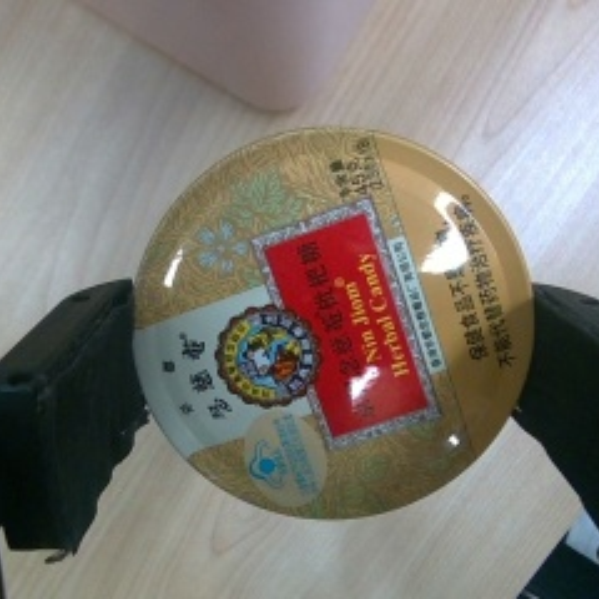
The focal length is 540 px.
Q1. Can I get the width of the candy tin? Give it in cm. Number only.
A1. 6.7

Q2. Work out how far the candy tin is from the camera's viewpoint. Give it in cm. Number only.
A2. 8.9

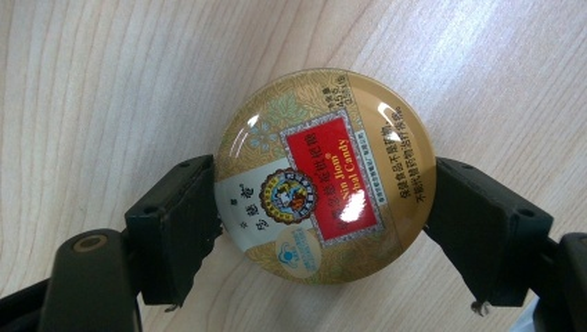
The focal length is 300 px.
Q3. Can I get the width of the round gold candy tin? Give it in cm. Number only.
A3. 6.5

Q4. Work out how far the round gold candy tin is from the camera's viewpoint. Give it in cm. Number only.
A4. 8.6

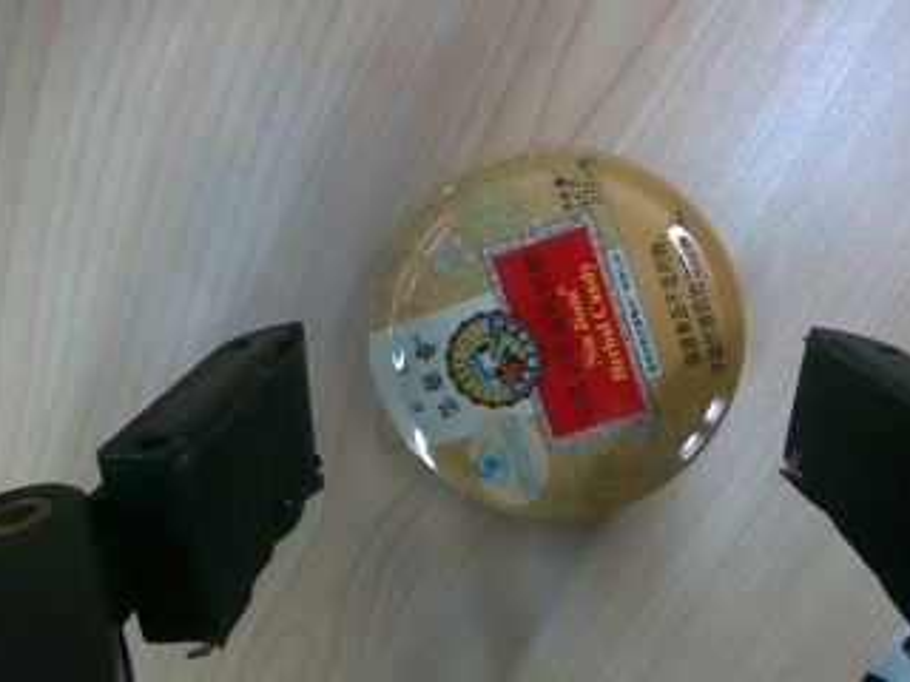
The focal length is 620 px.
Q5. Work out how far the round gold candy tin is from the camera's viewpoint. Give it in cm. Number only.
A5. 11.5

